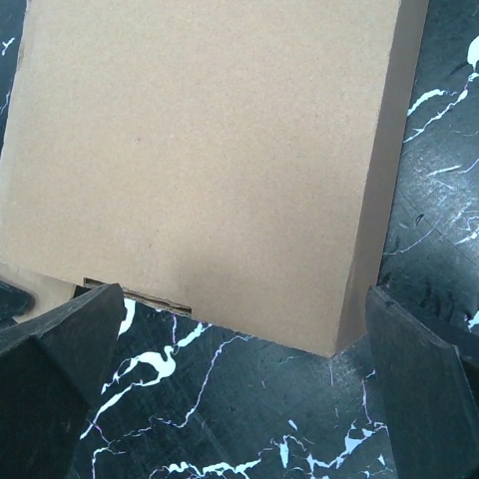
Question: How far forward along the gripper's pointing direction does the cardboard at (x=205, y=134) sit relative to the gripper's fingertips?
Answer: 6.7 cm

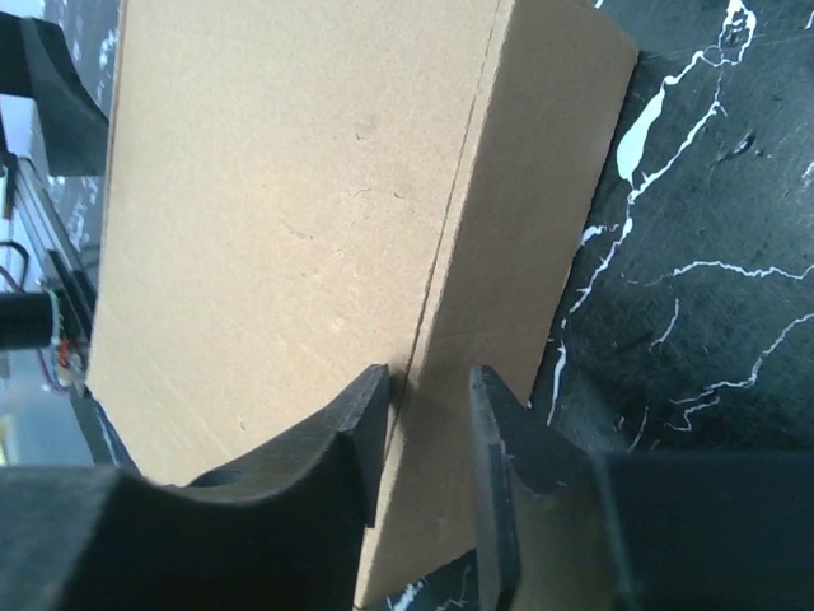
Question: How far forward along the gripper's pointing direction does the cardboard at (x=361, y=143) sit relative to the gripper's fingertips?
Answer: 5.5 cm

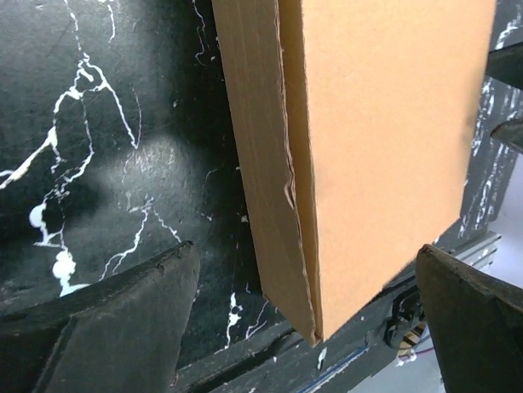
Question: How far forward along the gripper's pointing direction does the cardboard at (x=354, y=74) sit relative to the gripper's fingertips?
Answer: 6.7 cm

